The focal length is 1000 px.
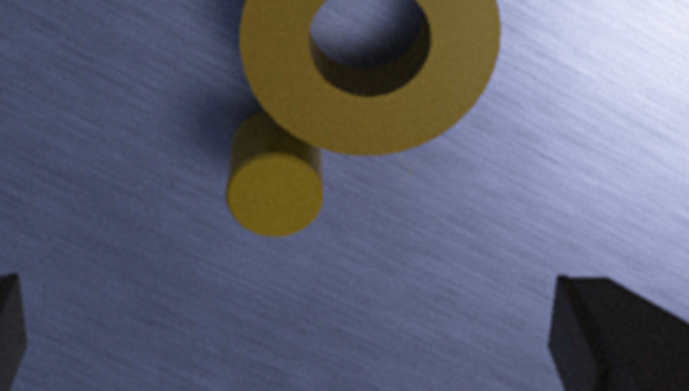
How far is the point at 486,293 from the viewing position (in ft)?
1.065

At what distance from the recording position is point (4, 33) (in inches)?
10.75

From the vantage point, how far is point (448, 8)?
10.04 inches

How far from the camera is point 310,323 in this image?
0.328 m

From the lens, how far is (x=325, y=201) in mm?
305

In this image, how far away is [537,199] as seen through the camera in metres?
0.308

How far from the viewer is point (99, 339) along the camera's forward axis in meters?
0.328

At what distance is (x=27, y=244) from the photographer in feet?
1.013
